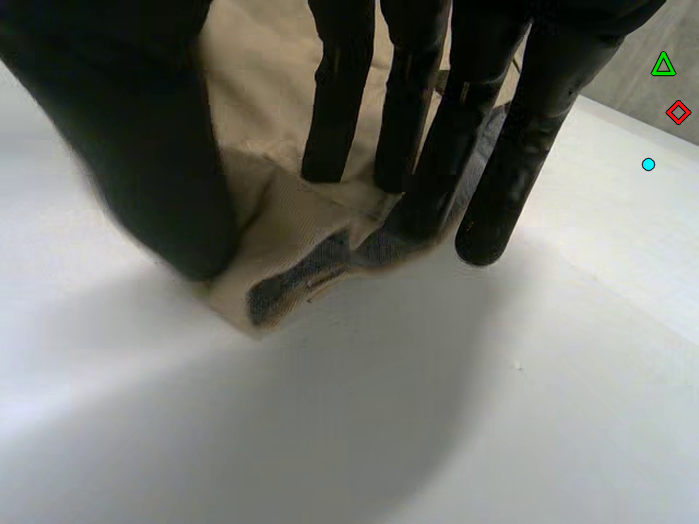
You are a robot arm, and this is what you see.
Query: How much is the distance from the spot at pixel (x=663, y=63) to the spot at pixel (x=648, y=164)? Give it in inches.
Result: 7.1 inches
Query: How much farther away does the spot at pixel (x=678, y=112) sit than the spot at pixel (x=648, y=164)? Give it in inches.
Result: 2.9 inches
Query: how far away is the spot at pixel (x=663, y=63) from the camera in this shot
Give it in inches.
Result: 22.0 inches
